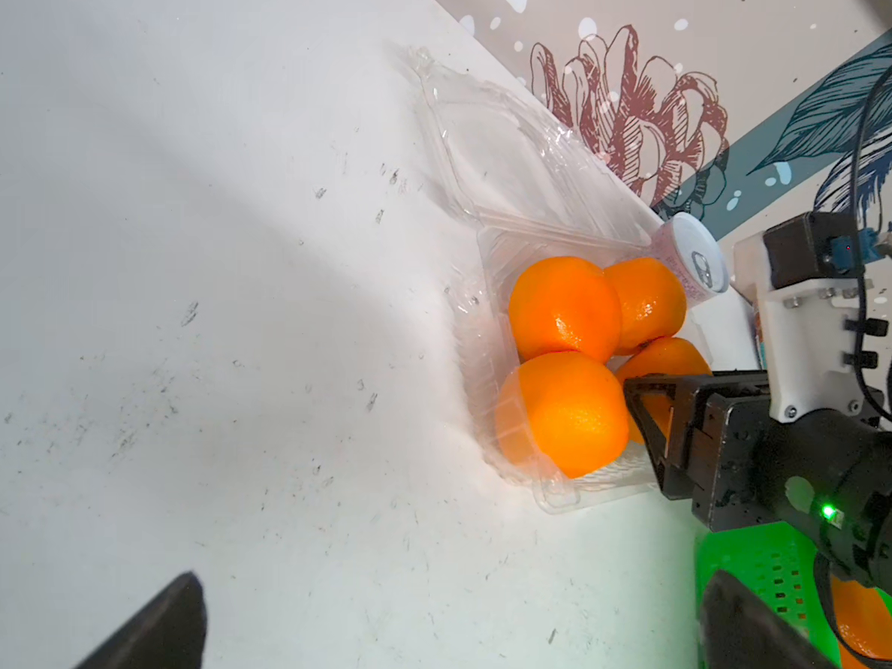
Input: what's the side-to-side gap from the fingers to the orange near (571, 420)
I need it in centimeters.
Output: 6 centimeters to the right
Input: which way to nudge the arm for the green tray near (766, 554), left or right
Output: right
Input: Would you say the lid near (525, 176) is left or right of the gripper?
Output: right
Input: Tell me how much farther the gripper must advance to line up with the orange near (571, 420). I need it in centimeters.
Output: 15 centimeters
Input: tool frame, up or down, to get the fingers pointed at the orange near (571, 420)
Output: down
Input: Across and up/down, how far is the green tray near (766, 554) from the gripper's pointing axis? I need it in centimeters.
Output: 20 centimeters to the right / 19 centimeters down
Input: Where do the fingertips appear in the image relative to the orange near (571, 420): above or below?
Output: below
